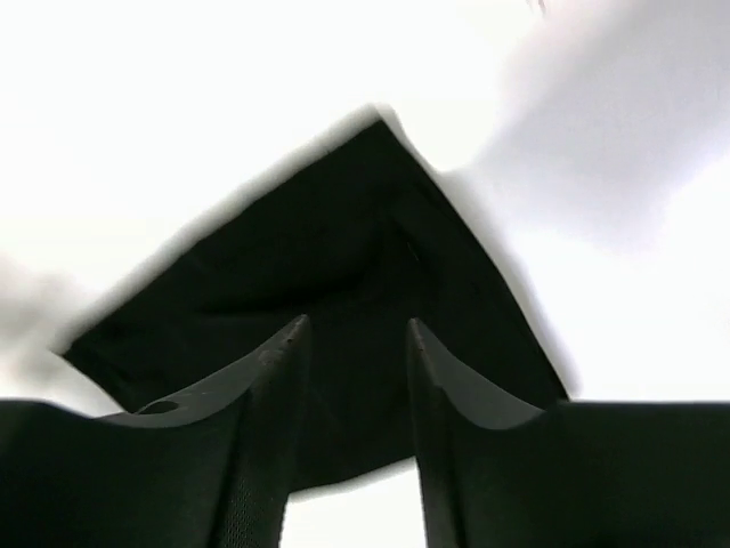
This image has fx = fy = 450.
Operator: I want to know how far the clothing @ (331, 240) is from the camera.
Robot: Roughly 25.3 cm from the viewpoint.
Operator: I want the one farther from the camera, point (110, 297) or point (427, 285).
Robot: Point (110, 297) lies farther out.
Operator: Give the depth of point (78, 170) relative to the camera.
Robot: It's 29.1 cm away.
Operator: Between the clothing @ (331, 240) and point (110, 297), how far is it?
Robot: Roughly 19.2 cm.
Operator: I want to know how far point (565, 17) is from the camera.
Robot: I'd estimate 18.6 cm.
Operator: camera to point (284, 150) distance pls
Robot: 24.4 cm, roughly.
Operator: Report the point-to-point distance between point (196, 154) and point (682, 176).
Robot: 25.2 cm or so.
